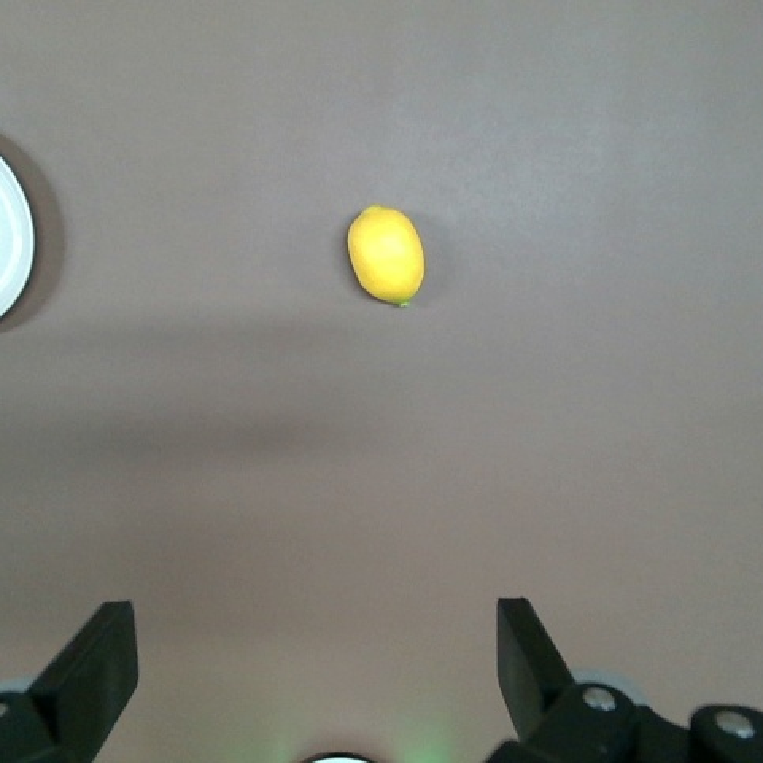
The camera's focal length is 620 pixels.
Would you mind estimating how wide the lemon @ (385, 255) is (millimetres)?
66 millimetres
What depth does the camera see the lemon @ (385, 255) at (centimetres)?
52.2 centimetres
